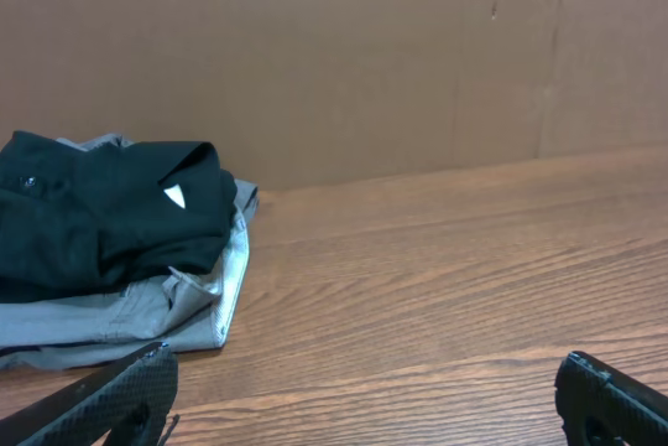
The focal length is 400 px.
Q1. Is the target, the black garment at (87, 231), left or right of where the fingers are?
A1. Should be left.

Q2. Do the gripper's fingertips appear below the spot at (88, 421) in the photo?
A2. No.

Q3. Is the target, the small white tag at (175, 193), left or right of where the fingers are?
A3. Should be left.

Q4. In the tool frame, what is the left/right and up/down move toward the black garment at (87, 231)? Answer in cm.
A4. You'd move 23.1 centimetres to the left and 7.6 centimetres down.

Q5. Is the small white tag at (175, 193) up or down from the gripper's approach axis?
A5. It's down in the gripper's frame.

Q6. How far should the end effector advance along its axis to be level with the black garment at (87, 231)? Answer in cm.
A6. It's 21.9 centimetres.

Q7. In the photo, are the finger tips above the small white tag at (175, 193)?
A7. No.

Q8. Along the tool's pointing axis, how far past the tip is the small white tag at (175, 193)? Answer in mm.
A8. Still 299 millimetres.

